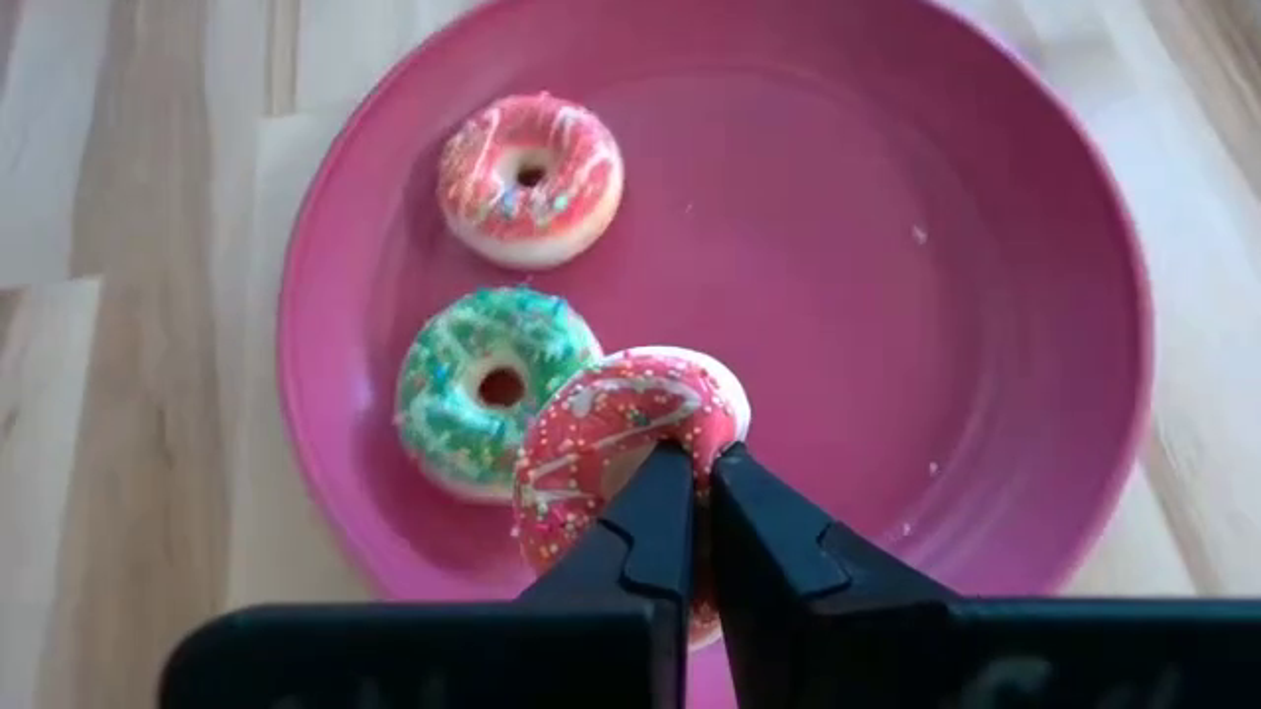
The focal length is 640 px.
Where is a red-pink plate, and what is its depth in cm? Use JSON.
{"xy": [869, 239], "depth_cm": 17.3}
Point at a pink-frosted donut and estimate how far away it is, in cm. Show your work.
Pixel: (532, 158)
Opposite edges: (440, 180), (621, 180)
Apparent span = 621 - 440 = 181 px
Physical span ≈ 4.8 cm
Depth = focal length × physical span / apparent span = 640 × 4.8 / 181 = 17.0 cm
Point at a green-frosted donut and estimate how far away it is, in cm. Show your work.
Pixel: (509, 333)
Opposite edges: (427, 474), (541, 294)
Apparent span = √((541 - 427)² + (474 - 294)²) = 213 px
Physical span ≈ 5.0 cm
Depth = focal length × physical span / apparent span = 640 × 5.0 / 213 = 15.0 cm
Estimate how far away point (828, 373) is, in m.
0.16
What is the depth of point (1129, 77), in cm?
19.0
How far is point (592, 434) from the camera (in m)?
0.10
